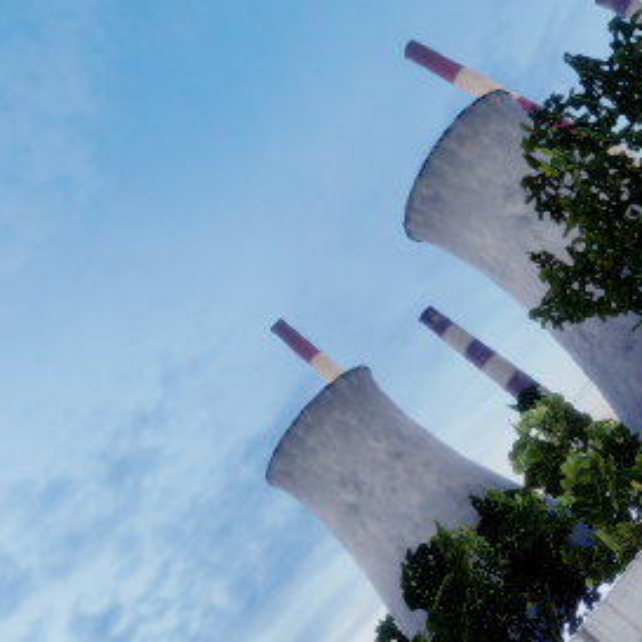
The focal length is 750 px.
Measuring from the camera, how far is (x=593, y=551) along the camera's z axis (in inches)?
808

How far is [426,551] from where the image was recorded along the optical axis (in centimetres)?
2431

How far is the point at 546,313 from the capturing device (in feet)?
65.4

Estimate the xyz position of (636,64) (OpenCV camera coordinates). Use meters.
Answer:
(7.17, -5.94, 16.52)

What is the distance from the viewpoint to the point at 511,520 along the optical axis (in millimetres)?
23478

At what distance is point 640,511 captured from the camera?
68.7 ft

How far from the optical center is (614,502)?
20360mm

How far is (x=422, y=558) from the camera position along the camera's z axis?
954 inches

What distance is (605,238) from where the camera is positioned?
14448 mm

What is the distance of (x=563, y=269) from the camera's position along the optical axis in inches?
745
